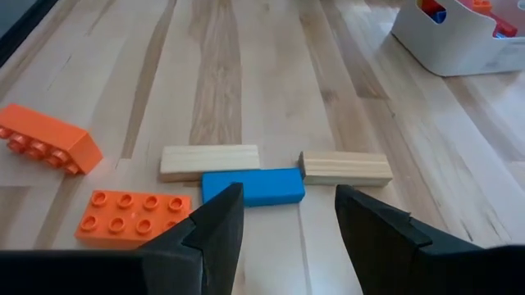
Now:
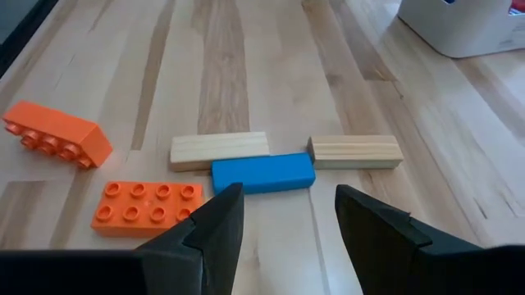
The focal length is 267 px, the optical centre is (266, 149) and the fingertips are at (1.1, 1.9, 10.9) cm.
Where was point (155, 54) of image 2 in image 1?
[151, 61]
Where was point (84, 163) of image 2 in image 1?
[71, 170]
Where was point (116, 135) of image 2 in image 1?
[106, 143]
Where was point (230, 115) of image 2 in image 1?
[223, 126]
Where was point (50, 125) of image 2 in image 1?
[39, 130]
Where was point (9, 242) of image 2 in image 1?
out of view
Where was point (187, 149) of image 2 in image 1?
[178, 160]
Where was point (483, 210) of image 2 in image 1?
[469, 232]
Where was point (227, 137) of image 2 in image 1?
[219, 149]
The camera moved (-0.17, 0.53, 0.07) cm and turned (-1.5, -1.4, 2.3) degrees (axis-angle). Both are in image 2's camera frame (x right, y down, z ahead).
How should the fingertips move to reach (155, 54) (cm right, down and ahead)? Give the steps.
Same point in image 1: (151, 61)
Lens distortion: small
Corrected for the turn = (151, 61) rotated by (1.5, 1.4, -2.3) degrees = (154, 59)
Shift in y = 59 - 54 = 5 px, too small to triangulate
Depth by eye: about 29.0 cm
Right of the camera: about -12.2 cm
Down from the camera: about -10.4 cm
Offset = (right, down, depth) - fingertips = (-12.2, -10.4, 29.0) - (1.1, 1.9, 10.9) = (-13.3, -12.3, 18.1) cm
Between the fingers? no
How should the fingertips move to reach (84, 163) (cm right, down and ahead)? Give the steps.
Same point in image 1: (71, 170)
Lens distortion: small
Corrected for the turn = (71, 170) rotated by (1.5, 1.4, -2.3) degrees = (82, 170)
Shift in y = 170 - 163 = 7 px, too small to triangulate
Depth by eye: about 19.3 cm
Right of the camera: about -13.4 cm
Down from the camera: about 1.0 cm
Offset = (right, down, depth) - fingertips = (-13.4, 1.0, 19.3) - (1.1, 1.9, 10.9) = (-14.5, -0.9, 8.4) cm
Between the fingers? no
